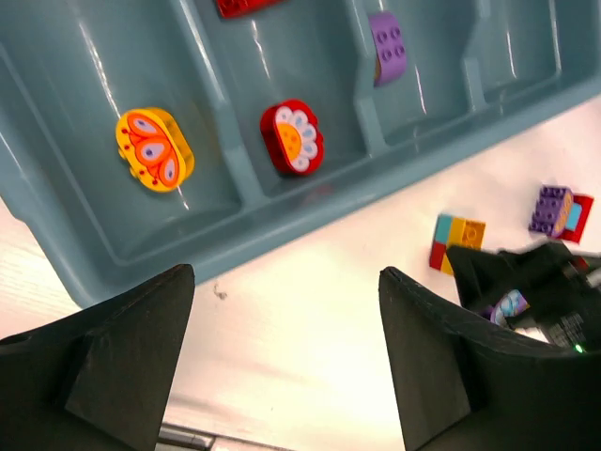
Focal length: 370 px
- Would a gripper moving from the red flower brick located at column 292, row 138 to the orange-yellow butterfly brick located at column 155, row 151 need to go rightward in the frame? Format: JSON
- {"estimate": "no"}
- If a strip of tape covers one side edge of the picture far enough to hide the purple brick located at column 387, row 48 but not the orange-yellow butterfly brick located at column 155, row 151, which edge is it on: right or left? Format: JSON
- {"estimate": "right"}
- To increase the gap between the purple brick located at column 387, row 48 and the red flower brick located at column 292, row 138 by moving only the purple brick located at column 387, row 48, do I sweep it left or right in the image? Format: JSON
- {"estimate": "right"}
